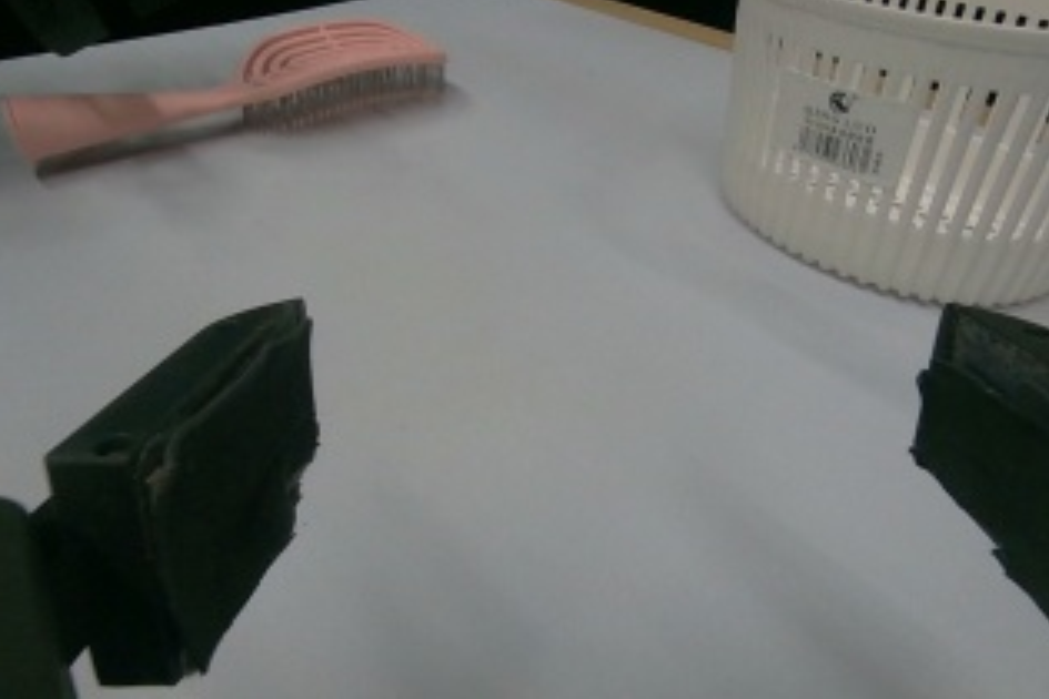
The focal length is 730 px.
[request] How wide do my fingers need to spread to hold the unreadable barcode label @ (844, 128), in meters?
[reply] 0.025 m
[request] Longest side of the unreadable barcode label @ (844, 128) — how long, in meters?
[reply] 0.047 m
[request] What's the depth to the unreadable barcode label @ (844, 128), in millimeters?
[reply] 247 mm
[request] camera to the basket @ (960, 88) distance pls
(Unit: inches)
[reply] 8.6 in
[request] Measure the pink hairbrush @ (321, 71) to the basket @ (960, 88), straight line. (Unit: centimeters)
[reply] 30.3 cm
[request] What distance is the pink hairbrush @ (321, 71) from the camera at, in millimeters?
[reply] 386 mm
